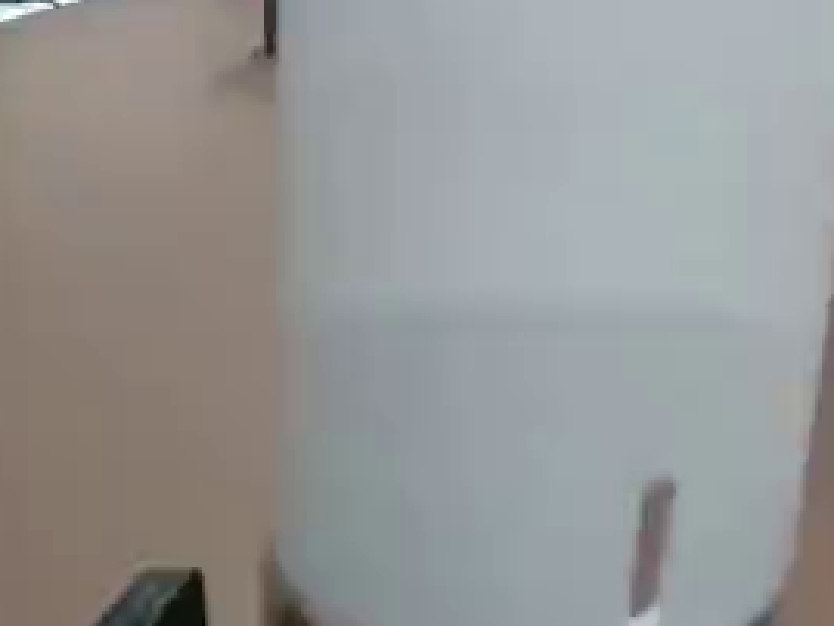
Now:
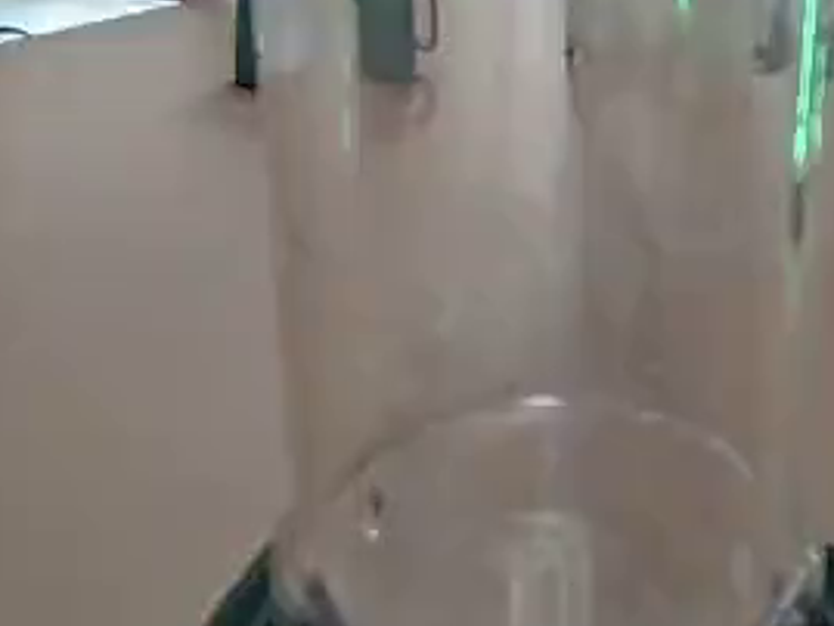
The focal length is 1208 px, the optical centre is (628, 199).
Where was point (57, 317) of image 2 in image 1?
[122, 290]
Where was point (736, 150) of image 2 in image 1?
moved
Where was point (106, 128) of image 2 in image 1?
[145, 99]
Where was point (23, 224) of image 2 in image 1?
[77, 198]
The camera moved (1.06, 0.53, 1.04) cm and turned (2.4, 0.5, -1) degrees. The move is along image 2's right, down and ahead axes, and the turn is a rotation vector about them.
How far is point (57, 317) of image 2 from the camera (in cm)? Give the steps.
Match in image 1: (122, 290)
Lens distortion: small
Without the rotation = (122, 290) rotated by (-2.4, -0.5, 1) degrees = (106, 332)
Parallax in x = 106 - 57 = 49 px
Pixels from centre = 106 - 628 = -522 px
Depth = (focal length · move right - pixels from centre · move ahead) / parallax = (1208 · 1.06 - (-522) · 1.04) / 49 = (1280.48 - (-542.88)) / 49 = 1823.36 / 49 = 37.2 cm
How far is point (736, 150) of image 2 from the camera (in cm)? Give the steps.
Match in image 1: it moved, so can't triangulate
Estimated depth ≈ 11.9 cm
